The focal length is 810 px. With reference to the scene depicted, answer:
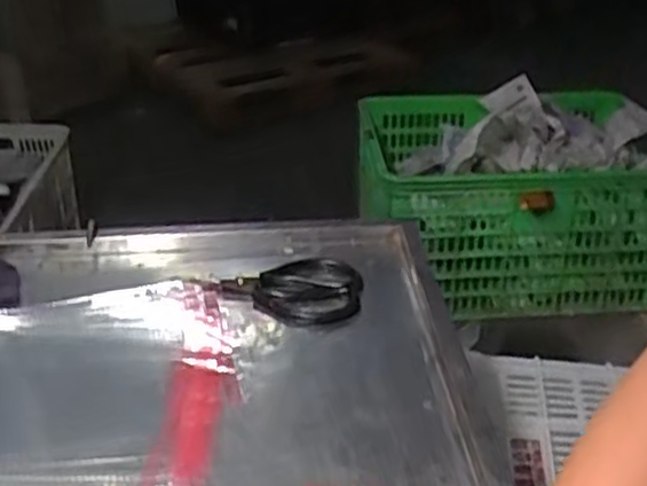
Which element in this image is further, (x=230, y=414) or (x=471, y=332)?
(x=471, y=332)

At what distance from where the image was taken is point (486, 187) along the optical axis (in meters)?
1.420

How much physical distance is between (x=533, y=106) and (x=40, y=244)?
111.0cm

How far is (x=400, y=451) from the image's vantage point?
0.608 m

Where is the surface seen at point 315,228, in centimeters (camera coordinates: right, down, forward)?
(-0.8, -1.5, 85.4)

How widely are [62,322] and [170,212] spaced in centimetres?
211.8

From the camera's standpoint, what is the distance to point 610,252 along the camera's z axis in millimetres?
1489

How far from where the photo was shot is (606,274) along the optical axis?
151.3 cm

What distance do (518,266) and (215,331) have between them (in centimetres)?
89.7

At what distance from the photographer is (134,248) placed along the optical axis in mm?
839

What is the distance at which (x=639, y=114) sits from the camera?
158.3 cm

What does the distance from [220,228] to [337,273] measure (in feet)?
0.457

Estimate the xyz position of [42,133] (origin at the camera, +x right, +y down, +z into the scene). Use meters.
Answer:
(-0.684, -0.267, 2.009)

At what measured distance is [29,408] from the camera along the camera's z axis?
2.184 feet

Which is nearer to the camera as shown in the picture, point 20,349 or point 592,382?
point 20,349

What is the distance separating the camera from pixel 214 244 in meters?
0.839

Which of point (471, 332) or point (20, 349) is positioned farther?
point (471, 332)

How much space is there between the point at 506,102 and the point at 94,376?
1.188 metres

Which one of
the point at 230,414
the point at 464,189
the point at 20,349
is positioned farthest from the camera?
the point at 464,189

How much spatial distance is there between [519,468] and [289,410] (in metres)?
0.367

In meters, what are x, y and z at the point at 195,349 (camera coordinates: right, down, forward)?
(-0.111, 0.092, 0.705)

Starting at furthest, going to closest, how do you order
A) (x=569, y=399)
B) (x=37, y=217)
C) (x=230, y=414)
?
(x=37, y=217)
(x=569, y=399)
(x=230, y=414)

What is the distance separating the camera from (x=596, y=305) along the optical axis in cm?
155.5
